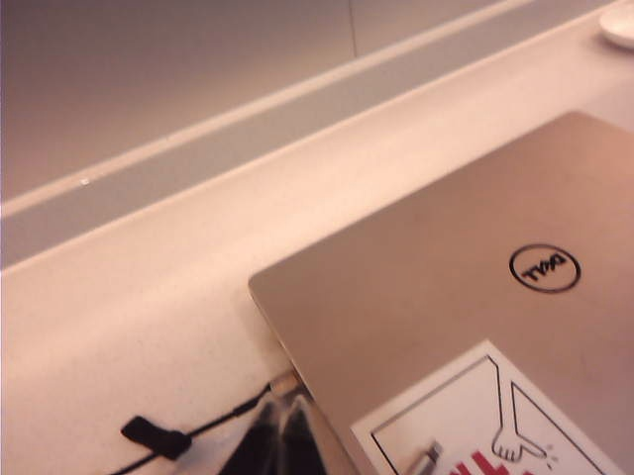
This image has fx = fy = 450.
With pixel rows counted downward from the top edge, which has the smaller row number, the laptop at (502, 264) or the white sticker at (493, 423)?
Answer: the laptop
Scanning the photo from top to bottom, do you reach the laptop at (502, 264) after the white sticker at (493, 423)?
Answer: no
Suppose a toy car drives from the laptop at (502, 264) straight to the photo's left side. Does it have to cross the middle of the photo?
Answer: yes
